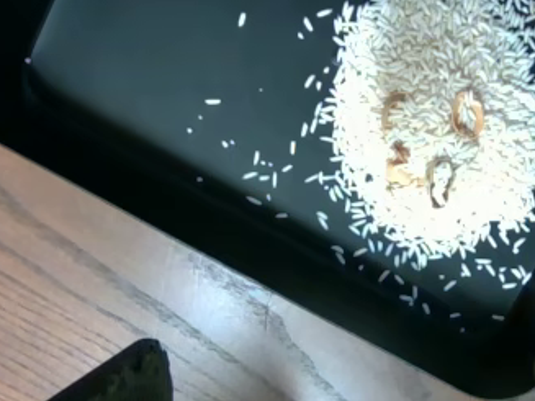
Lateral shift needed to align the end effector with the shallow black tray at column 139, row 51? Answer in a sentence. Laterally, the shallow black tray lies away from the gripper tips by 9.3 cm to the left.
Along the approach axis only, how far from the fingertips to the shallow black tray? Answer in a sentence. The forward distance from the fingertips along the gripper's pointing direction to the shallow black tray is 16.7 cm.
